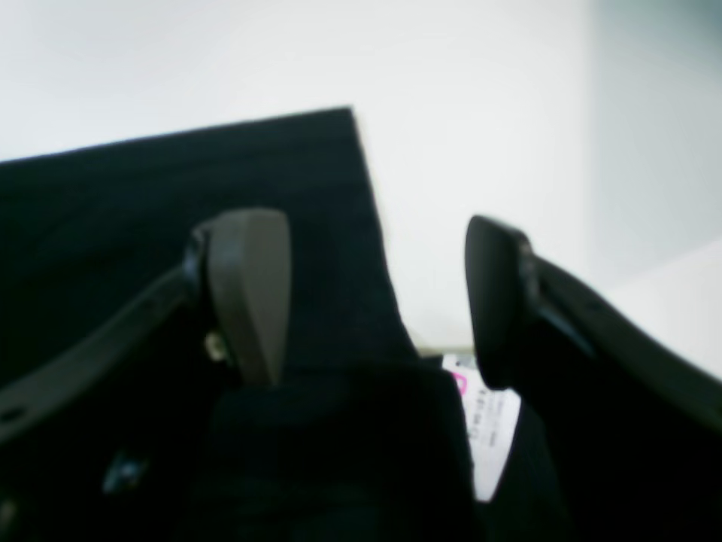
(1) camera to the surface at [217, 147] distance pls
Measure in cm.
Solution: 19.4
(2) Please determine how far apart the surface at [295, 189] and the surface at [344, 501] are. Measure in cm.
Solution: 13.4
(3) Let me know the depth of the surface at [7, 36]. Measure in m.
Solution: 0.206
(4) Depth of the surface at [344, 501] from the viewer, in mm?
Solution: 165
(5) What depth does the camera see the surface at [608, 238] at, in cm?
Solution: 18.5
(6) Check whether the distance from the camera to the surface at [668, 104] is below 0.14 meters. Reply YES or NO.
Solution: NO
